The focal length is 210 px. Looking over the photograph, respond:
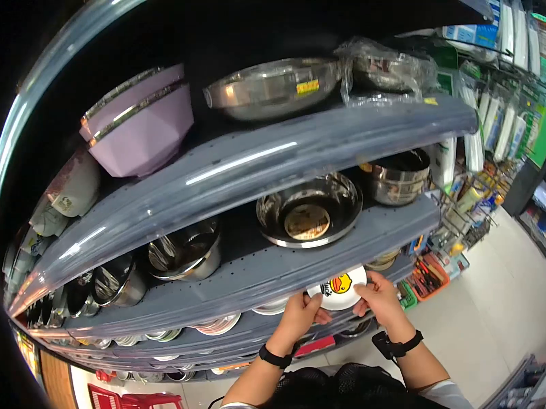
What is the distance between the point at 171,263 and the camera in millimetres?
423

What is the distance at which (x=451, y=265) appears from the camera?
1.141 meters

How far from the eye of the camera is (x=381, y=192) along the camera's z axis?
383mm

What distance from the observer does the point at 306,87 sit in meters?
0.157

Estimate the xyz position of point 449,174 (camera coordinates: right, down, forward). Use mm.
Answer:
(394, -76, 348)

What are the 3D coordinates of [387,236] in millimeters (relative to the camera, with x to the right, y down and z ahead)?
(208, 58, 341)

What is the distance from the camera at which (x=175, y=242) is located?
447mm

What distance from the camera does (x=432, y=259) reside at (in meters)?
1.152

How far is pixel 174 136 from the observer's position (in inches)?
7.99

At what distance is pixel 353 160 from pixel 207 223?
1.105ft

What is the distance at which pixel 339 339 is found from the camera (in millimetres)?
1068

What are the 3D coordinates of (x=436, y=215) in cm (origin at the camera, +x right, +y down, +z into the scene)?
(34.3, 2.0, 34.4)

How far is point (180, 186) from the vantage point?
0.584ft
